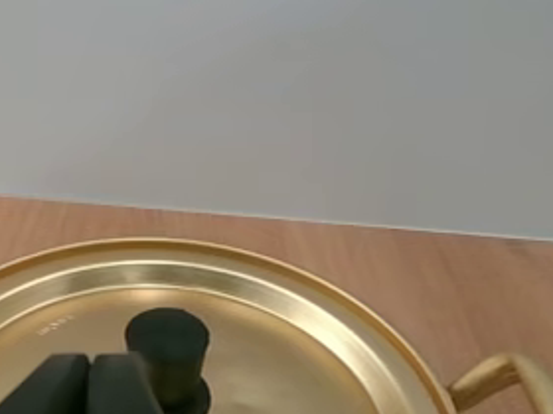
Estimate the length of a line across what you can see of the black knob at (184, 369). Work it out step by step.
Actual span ≈ 3.2 cm
Opposite edges: (151, 309), (207, 409)
Span in the image = √((207 - 151)² + (409 - 309)²) = 115 px
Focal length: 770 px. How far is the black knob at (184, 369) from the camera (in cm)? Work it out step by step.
Distance from the camera = focal length × actual span / span in the image = 770 × 3.2 / 115 = 21.4 cm
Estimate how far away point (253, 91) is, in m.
0.409
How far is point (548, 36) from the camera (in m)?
0.388
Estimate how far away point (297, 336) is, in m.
0.260
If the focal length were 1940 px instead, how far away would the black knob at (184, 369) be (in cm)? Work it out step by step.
Distance from the camera = focal length × actual span / span in the image = 1940 × 3.2 / 115 = 54.0 cm
